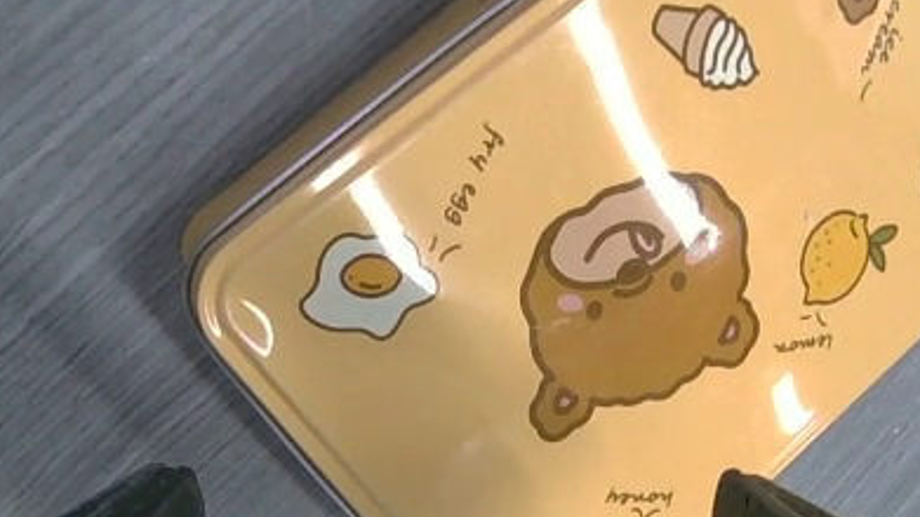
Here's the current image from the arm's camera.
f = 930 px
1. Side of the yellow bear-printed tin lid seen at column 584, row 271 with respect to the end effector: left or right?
right
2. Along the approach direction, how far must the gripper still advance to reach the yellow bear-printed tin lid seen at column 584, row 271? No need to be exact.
4 cm
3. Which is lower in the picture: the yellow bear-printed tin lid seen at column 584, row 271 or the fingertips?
the fingertips
